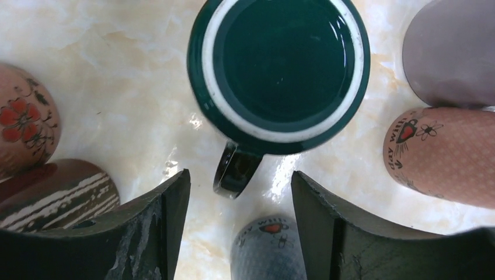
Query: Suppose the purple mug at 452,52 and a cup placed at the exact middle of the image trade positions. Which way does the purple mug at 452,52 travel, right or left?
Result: Left.
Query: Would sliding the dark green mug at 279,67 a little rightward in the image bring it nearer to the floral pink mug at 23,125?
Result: No.
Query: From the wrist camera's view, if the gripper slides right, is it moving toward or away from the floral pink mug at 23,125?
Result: Away from.
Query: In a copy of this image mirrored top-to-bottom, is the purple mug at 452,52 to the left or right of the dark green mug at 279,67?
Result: Right.
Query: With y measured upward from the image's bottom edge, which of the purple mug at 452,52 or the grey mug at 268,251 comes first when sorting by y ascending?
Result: The grey mug.
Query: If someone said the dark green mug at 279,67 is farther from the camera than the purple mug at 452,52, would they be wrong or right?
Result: Wrong.
